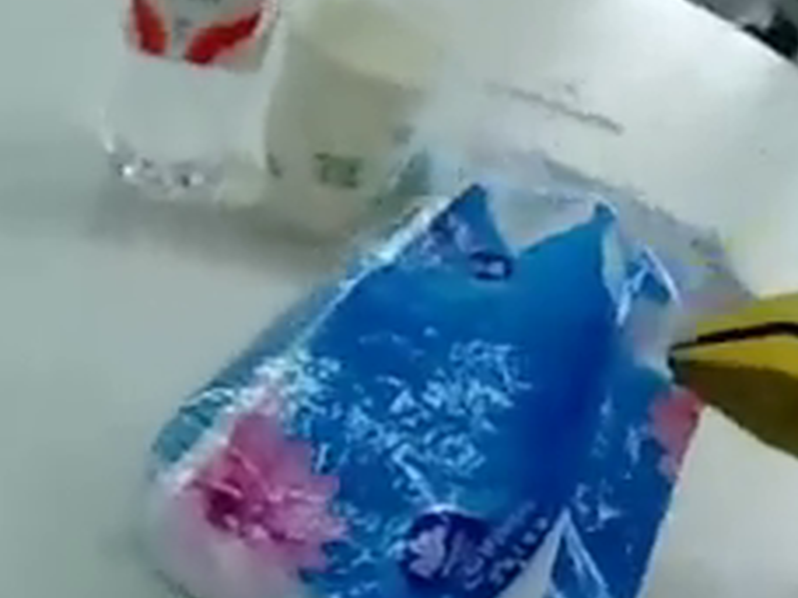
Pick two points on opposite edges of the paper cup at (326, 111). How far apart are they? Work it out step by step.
Real size ≈ 5.5 cm
Endpoints: (275, 94), (411, 139)
Size in pixels = sqrt((411 - 275)^2 + (139 - 94)^2) = 143 px
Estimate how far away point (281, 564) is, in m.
0.12
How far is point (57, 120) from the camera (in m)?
0.28
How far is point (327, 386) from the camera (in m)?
0.14
